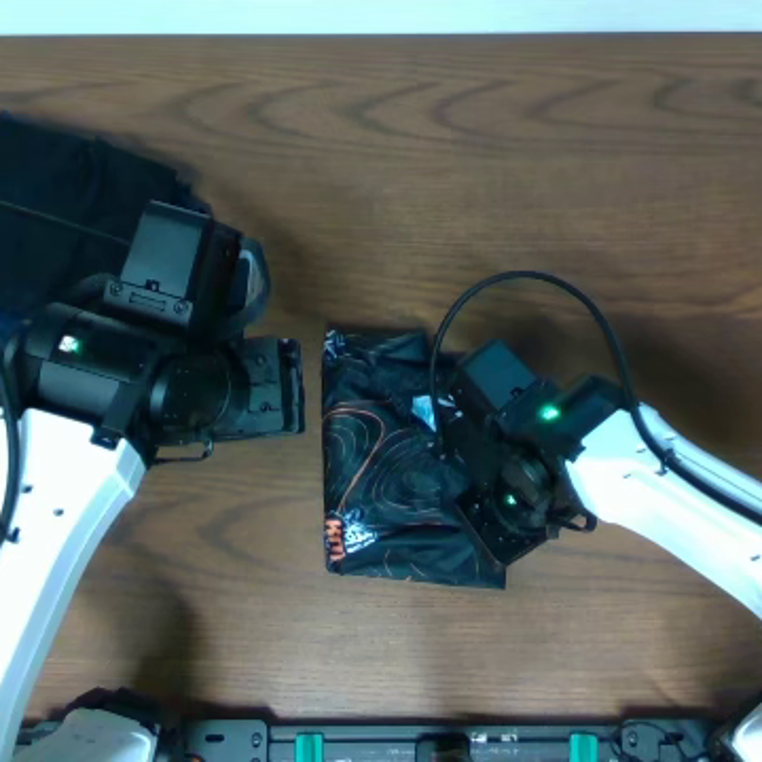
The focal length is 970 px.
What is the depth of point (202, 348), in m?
0.589
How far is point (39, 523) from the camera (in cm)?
43.5
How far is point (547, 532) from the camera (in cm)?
76.6
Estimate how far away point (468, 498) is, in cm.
76.7
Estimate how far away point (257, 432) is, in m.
0.635
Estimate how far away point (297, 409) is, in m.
0.651
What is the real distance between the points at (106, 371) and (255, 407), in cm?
18.2
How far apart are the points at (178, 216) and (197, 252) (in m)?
0.022
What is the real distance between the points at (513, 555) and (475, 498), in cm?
5.4
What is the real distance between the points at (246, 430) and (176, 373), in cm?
15.9
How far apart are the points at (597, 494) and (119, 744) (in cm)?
35.5
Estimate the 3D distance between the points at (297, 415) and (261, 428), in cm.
2.9
